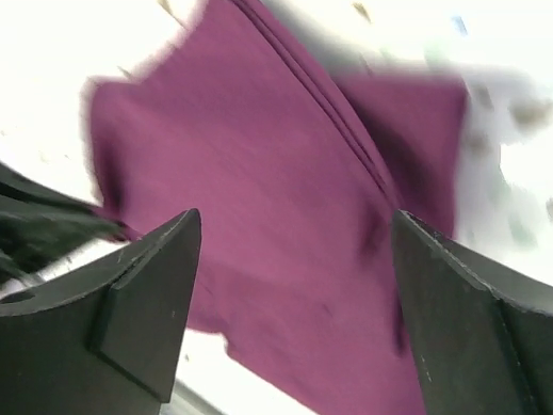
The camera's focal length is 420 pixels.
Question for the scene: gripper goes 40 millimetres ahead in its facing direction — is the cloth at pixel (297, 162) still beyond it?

Yes

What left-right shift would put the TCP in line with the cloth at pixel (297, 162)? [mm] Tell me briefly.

Just about 1 millimetre to the right.

